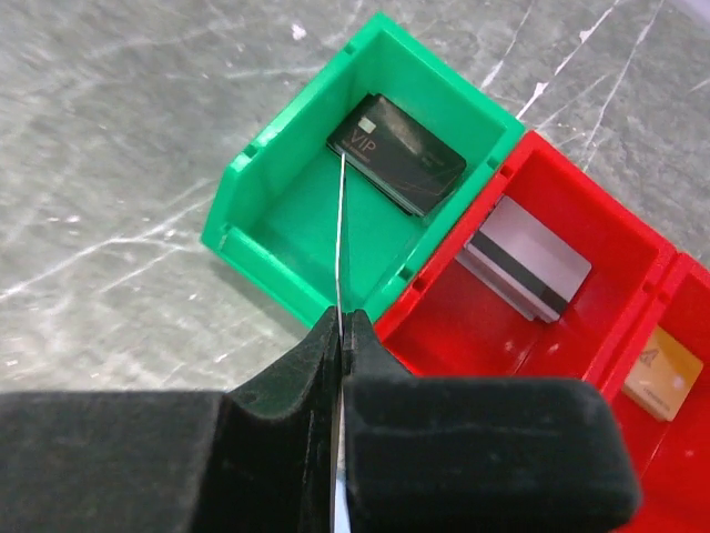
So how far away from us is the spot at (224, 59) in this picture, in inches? 13.4in
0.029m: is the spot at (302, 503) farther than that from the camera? Yes
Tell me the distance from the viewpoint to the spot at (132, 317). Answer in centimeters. 29.8cm
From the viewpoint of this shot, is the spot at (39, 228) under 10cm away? No
